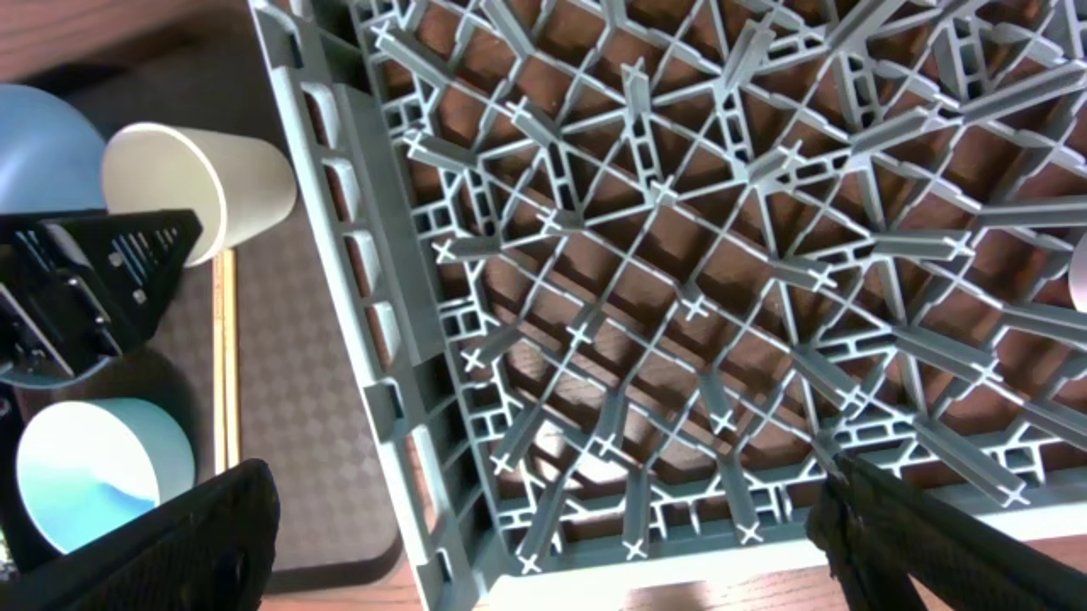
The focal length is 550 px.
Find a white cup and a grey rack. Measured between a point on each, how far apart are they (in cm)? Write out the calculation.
White cup: at (216, 175), depth: about 28.7 cm
Grey rack: at (367, 77), depth: about 33.8 cm
Gap across the image: about 9.6 cm
Depth gap = 33.8 - 28.7 = 5.1 cm
Straight-line distance = sqrt(gap across the image^2 + depth gap^2) = sqrt(9.6^2 + 5.1^2) = 10.9 cm
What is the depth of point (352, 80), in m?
0.326
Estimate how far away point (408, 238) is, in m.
0.335
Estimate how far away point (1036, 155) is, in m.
0.275
